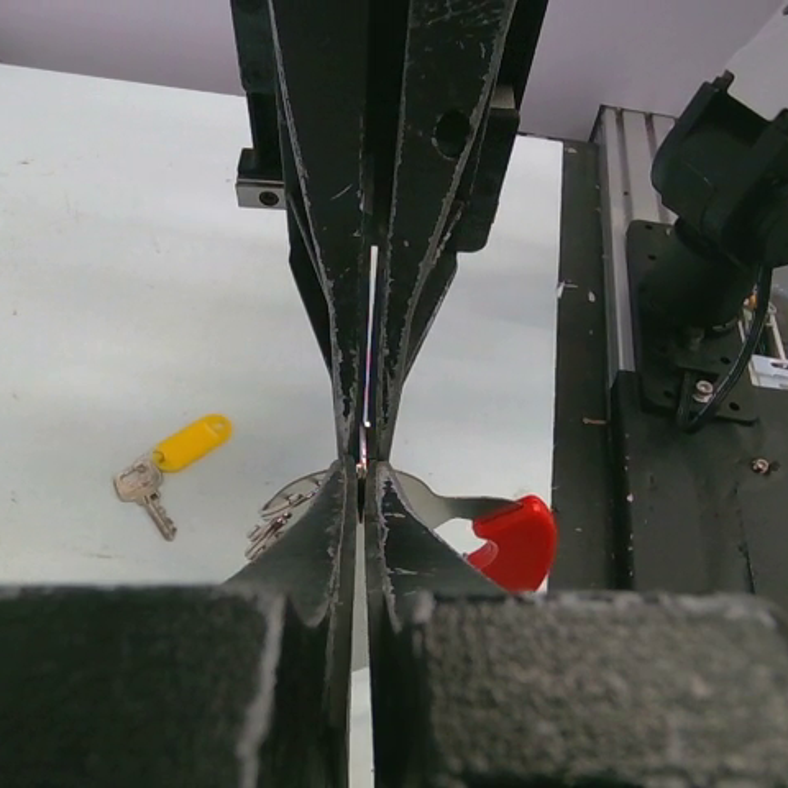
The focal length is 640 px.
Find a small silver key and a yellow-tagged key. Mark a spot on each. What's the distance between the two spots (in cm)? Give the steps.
Small silver key: pixel (138, 483), depth ~ 35.0 cm
Yellow-tagged key: pixel (186, 447), depth ~ 36.2 cm
Difference across the image ~ 3.0 cm
Depth difference = 36.2 - 35.0 = 1.2 cm
Distance = sqrt(difference across the image**2 + depth difference**2) = sqrt(3.0**2 + 1.2**2) = 3.2 cm
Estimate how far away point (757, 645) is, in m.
0.033
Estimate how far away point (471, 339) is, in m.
0.439
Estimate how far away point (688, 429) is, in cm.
38.0
